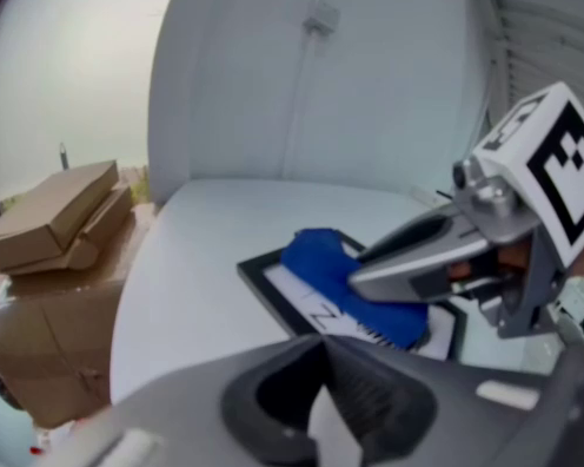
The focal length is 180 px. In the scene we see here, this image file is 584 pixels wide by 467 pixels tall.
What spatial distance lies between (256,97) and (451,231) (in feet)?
1.59

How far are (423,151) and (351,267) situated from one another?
2.832 ft

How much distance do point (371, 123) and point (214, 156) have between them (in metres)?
0.51

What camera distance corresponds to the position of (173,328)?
0.366 feet

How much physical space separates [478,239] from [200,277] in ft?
0.69

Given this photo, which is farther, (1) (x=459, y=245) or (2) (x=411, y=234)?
(2) (x=411, y=234)

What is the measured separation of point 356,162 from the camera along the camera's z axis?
581 mm

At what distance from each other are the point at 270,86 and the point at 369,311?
0.52 meters

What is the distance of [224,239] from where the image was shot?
214mm

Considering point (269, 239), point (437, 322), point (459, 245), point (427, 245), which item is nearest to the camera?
point (459, 245)

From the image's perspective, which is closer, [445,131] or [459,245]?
[459,245]

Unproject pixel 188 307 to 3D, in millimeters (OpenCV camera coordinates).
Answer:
(-85, 57, 130)

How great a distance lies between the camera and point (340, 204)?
1.287 feet

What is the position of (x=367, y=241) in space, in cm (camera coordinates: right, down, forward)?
(11.6, 1.1, 25.7)

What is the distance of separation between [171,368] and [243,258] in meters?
0.12

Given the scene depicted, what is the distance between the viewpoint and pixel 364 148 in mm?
565

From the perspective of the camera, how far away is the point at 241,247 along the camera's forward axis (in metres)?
0.21

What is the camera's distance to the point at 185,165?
385 millimetres

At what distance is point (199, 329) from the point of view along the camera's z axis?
4.53 inches

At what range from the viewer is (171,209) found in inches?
10.59

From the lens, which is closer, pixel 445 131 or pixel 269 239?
pixel 269 239

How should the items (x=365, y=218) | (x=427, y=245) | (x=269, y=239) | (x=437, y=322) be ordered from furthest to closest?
(x=365, y=218)
(x=269, y=239)
(x=437, y=322)
(x=427, y=245)

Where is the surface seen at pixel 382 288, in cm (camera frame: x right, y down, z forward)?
(6.0, 3.7, 10.6)
